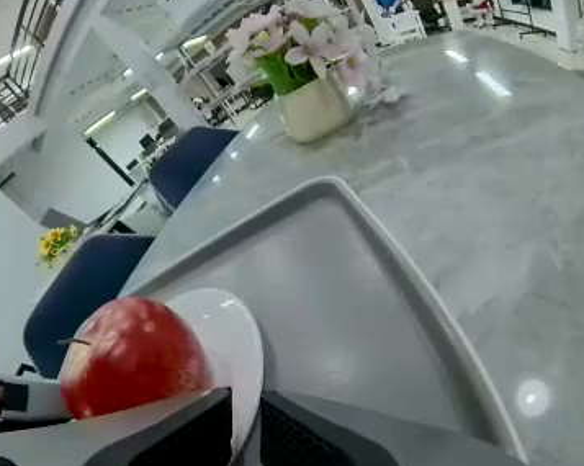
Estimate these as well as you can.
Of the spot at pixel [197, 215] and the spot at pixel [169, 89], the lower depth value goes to the spot at pixel [197, 215].
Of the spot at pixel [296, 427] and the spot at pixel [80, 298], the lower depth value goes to the spot at pixel [296, 427].
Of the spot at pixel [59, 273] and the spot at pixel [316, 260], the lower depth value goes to the spot at pixel [316, 260].
